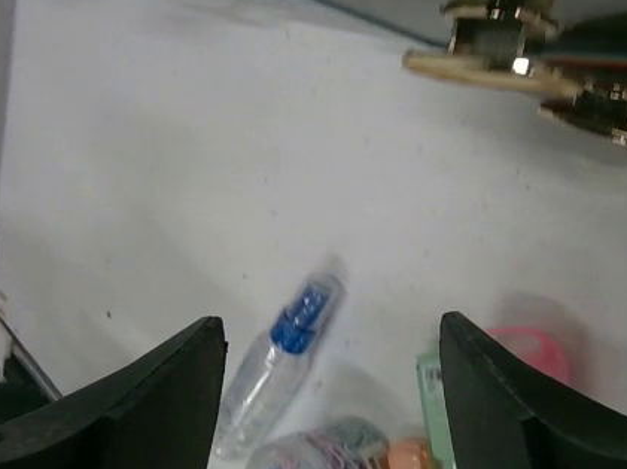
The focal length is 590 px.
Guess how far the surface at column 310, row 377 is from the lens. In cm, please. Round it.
33 cm
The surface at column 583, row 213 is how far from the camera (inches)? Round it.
9 in
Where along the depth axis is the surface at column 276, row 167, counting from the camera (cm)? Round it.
35 cm
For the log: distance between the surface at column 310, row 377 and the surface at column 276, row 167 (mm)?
124 mm
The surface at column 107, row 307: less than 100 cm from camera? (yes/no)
yes
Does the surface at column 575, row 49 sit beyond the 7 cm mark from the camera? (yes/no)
yes
